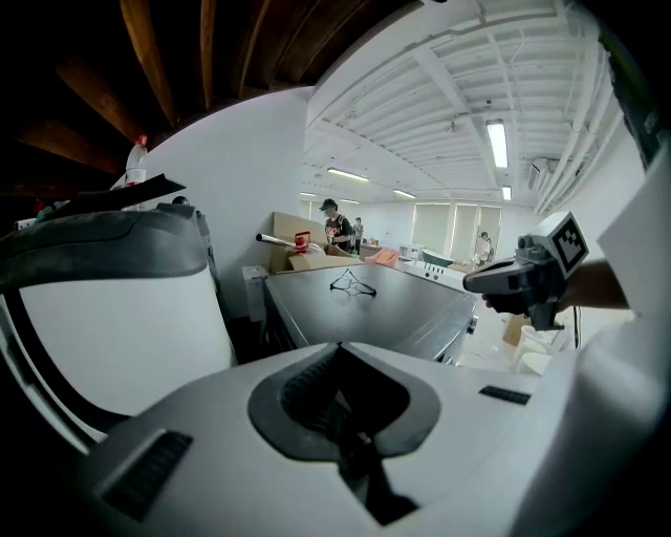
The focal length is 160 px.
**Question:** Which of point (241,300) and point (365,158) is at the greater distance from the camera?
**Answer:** point (365,158)

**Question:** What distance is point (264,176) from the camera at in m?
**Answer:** 1.24 meters

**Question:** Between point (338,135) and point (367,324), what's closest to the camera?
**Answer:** point (367,324)

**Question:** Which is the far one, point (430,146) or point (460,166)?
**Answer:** point (460,166)

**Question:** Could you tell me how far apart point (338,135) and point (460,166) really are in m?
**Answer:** 2.67 meters

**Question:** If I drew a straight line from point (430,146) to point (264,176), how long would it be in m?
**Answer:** 2.84 meters

